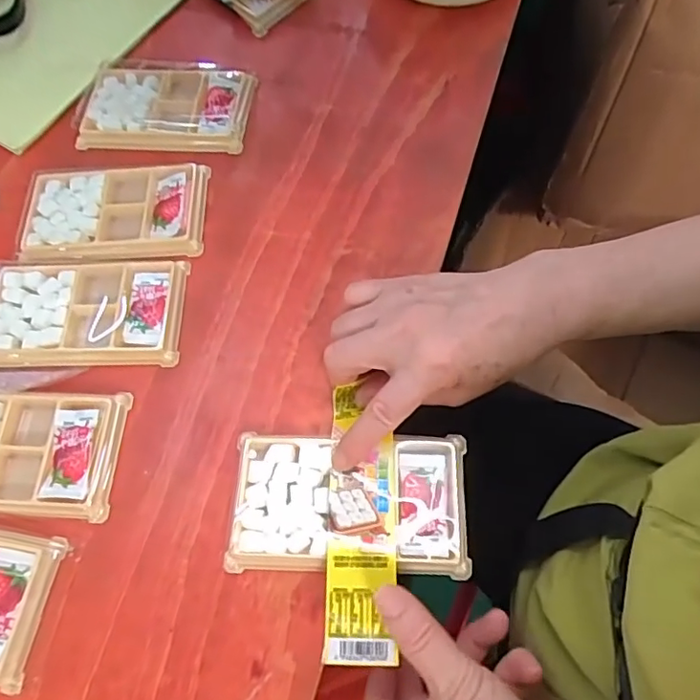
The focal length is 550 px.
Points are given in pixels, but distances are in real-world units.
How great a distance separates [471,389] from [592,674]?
6.31 inches

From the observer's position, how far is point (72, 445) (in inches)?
13.36

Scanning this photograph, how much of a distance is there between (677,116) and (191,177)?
0.526m

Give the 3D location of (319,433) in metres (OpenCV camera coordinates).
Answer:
(-0.019, 0.053, 0.349)

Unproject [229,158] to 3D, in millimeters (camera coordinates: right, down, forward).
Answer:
(-95, -152, 436)

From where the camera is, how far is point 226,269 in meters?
0.397

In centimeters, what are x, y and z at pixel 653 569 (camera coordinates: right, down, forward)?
(14.4, 10.4, 26.1)

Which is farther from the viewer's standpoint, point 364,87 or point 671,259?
point 364,87

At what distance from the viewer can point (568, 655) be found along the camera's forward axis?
0.301 meters

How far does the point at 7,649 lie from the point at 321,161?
1.238 feet

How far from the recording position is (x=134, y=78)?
0.461 m

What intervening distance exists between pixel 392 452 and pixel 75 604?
20.2 cm

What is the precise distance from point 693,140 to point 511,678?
1.979 ft

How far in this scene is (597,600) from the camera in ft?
0.993

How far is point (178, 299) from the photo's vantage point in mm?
385

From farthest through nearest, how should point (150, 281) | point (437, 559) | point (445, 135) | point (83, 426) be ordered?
point (445, 135) → point (150, 281) → point (83, 426) → point (437, 559)

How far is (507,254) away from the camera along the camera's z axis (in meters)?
0.978

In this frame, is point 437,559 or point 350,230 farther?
point 350,230

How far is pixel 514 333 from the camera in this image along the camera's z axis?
306mm

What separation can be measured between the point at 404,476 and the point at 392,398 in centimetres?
5.4

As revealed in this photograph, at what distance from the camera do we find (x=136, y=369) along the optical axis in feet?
1.218

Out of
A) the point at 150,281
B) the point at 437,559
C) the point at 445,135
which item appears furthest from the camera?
the point at 445,135

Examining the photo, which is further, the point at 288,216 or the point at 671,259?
the point at 288,216
